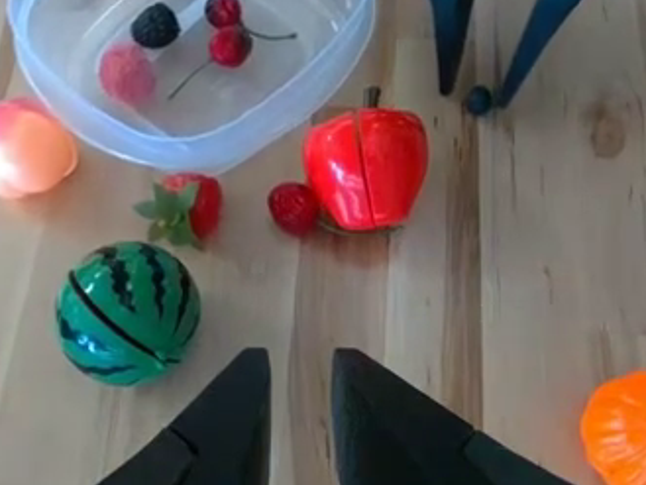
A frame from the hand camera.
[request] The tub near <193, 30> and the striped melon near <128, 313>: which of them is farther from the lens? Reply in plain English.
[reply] Depth comparison of the tub near <193, 30> and the striped melon near <128, 313>: the farther is the tub.
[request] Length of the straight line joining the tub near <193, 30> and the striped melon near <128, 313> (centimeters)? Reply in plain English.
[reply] The real-world distance between the tub near <193, 30> and the striped melon near <128, 313> is approximately 19.9 cm.
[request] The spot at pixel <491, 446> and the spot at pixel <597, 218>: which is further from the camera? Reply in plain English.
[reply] Of the spot at pixel <491, 446> and the spot at pixel <597, 218>, the camera is farther from the spot at pixel <597, 218>.
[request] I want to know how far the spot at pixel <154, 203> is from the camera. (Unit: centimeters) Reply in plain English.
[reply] In this image, the depth of the spot at pixel <154, 203> is roughly 30.2 cm.
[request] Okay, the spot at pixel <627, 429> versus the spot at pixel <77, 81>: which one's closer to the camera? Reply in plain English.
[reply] Comparing how far the spot at pixel <627, 429> and the spot at pixel <77, 81> are from the camera, the nearer is the spot at pixel <627, 429>.
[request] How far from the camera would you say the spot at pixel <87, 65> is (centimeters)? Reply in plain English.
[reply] The depth of the spot at pixel <87, 65> is 36.0 cm.
